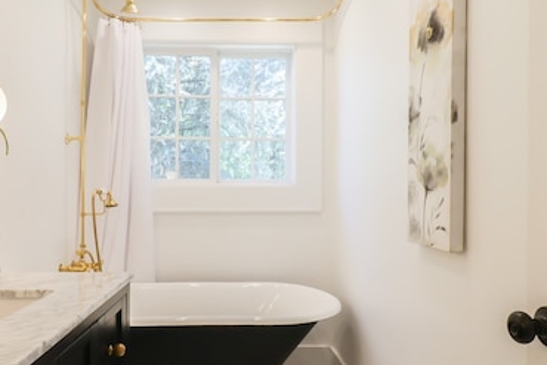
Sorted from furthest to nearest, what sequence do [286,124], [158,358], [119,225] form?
[286,124] → [119,225] → [158,358]

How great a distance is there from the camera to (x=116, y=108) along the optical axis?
8.66 feet

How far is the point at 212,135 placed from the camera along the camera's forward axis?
3.03 metres

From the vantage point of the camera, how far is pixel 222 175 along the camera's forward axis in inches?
119

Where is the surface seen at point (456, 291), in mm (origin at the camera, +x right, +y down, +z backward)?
(546, 334, -1324)

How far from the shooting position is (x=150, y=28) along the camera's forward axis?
2877mm

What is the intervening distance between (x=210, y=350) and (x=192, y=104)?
69.0 inches

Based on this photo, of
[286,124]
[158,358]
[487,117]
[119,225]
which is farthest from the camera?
[286,124]

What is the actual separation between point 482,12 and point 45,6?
1.91m

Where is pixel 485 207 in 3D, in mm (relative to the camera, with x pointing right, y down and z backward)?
(563, 72, -1201)

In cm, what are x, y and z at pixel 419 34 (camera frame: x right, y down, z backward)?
(49, -49, -155)

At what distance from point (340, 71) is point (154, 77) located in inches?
50.5

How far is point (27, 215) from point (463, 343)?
5.87ft

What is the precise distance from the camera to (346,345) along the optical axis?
2.51 metres

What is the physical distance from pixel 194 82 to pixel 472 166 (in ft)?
7.28

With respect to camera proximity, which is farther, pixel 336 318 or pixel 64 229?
pixel 336 318

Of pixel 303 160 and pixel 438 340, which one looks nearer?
pixel 438 340

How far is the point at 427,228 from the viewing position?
143 centimetres

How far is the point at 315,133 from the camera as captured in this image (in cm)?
295

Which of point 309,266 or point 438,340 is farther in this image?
point 309,266

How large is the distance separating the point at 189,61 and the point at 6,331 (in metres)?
2.63

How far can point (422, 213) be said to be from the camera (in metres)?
1.48

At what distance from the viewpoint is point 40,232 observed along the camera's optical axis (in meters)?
1.98
